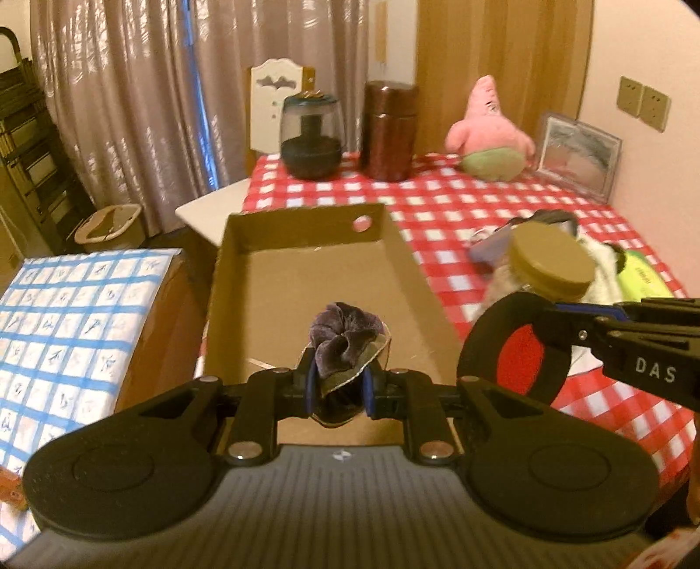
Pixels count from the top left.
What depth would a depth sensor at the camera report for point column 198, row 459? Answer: ~0.053 m.
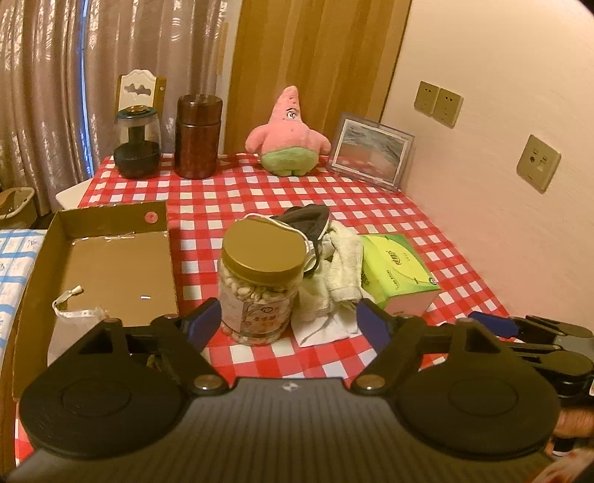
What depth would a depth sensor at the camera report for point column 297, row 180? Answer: ~0.710 m.
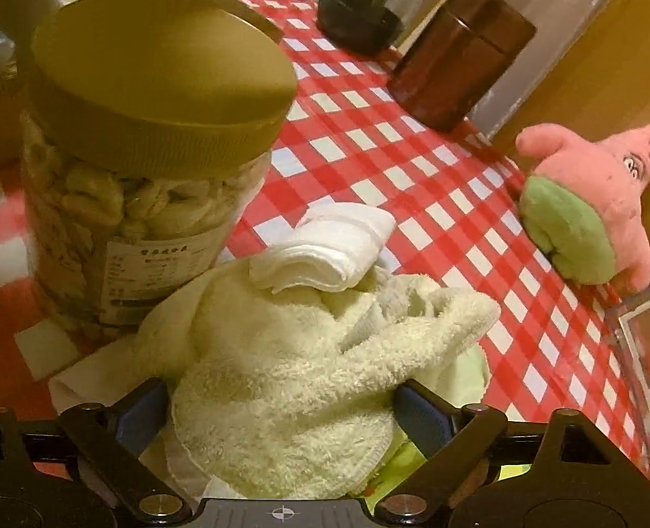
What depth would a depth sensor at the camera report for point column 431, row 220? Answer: ~0.366 m.
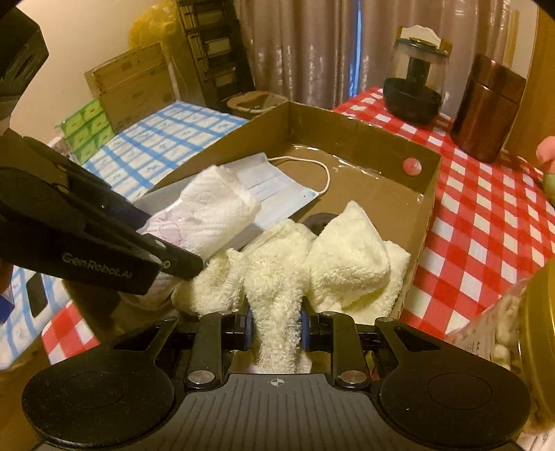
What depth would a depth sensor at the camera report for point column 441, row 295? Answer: ~0.210 m.
